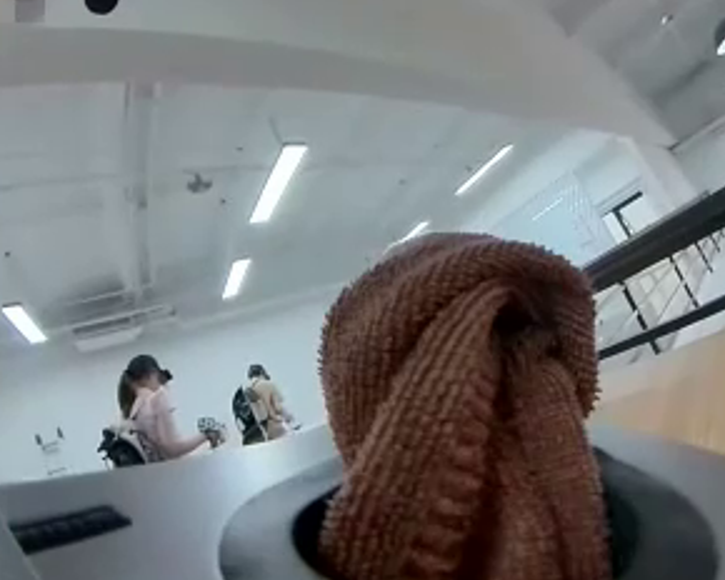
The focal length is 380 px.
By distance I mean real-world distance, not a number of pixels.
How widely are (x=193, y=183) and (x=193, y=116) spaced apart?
728 millimetres

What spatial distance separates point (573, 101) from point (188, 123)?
367.5 centimetres

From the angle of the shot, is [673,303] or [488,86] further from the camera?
[673,303]

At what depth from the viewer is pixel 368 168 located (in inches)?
206.72

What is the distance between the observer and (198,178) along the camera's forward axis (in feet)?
10.638

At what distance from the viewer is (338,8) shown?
4.975 feet

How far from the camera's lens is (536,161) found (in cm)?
584.4

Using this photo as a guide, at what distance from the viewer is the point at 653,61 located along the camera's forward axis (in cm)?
407.7

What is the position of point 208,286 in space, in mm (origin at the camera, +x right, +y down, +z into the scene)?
(-2656, -18, 6707)

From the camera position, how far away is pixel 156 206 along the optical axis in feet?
14.368

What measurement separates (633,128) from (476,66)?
11.298 feet

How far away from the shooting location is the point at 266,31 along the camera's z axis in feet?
4.125

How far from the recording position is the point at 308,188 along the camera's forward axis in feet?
17.037

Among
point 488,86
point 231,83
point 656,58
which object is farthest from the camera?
point 656,58

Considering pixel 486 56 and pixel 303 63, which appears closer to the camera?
pixel 303 63

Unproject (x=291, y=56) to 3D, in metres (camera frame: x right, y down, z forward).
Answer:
(-0.322, -0.889, 1.341)

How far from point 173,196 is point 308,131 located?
1759 millimetres
